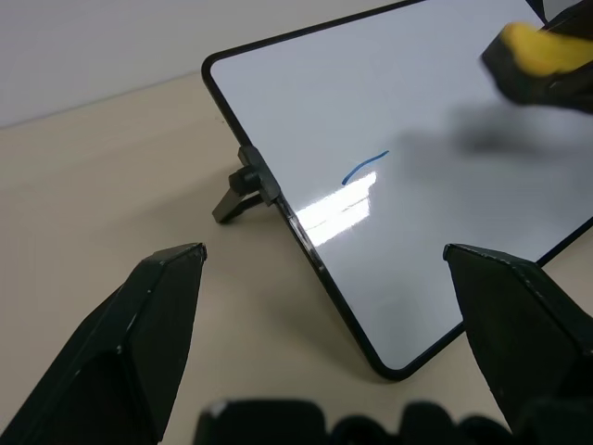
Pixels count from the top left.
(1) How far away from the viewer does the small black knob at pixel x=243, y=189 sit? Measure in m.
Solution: 0.182 meters
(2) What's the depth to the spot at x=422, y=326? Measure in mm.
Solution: 183 millimeters
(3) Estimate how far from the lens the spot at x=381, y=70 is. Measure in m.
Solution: 0.232 meters
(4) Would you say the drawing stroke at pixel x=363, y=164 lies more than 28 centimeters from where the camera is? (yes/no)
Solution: no
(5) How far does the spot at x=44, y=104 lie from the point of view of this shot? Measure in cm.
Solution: 37.3 centimeters
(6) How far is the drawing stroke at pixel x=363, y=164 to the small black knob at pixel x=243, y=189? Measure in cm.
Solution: 7.0 centimeters
